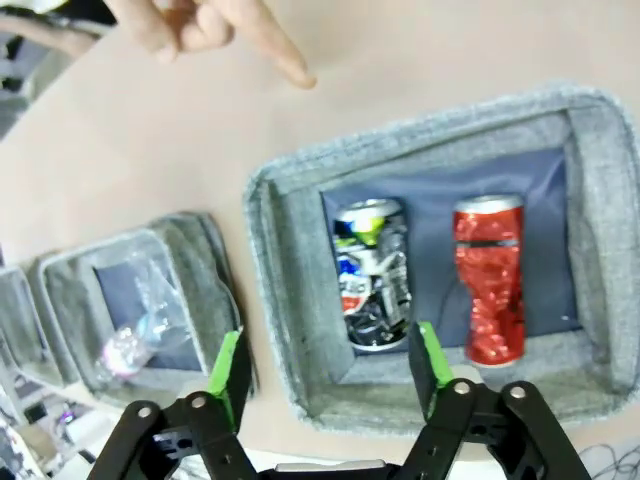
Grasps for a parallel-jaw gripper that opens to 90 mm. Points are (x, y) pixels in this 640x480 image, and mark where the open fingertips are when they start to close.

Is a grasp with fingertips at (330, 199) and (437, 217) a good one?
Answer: No

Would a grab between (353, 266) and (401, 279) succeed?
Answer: No

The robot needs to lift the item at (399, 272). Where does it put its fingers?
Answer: [[337, 273], [420, 274]]

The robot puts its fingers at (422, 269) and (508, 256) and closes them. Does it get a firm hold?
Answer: No

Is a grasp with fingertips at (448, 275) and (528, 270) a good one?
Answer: Yes

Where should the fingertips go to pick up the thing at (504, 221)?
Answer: [[445, 281], [532, 275]]

